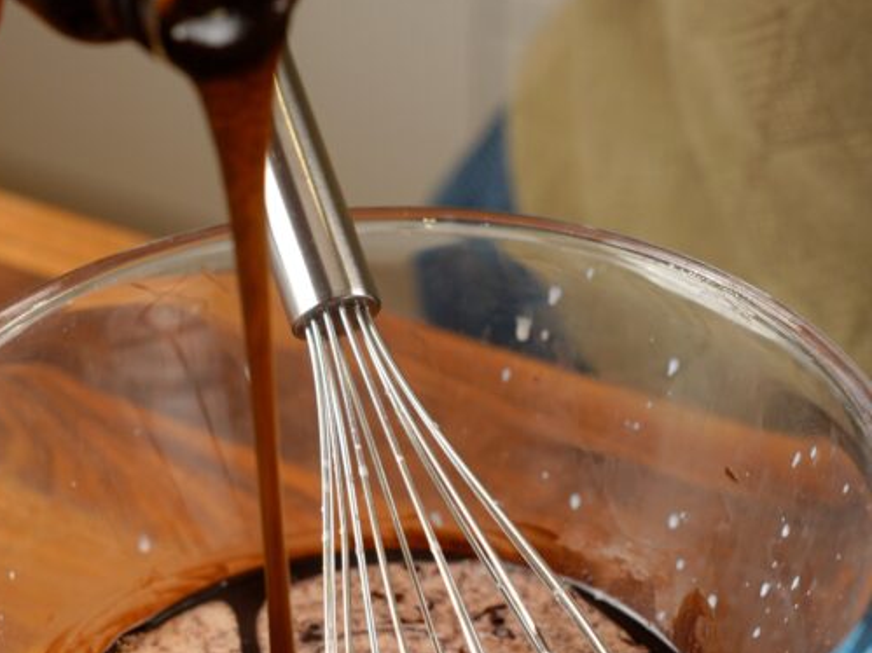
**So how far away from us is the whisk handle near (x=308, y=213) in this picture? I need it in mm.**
688mm.

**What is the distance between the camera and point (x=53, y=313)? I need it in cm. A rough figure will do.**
74cm.

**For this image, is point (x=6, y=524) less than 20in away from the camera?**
Nope.

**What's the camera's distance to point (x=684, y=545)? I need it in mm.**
737mm.

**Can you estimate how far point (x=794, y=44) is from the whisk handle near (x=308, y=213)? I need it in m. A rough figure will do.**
0.28m.

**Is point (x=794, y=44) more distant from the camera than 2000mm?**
Nope.

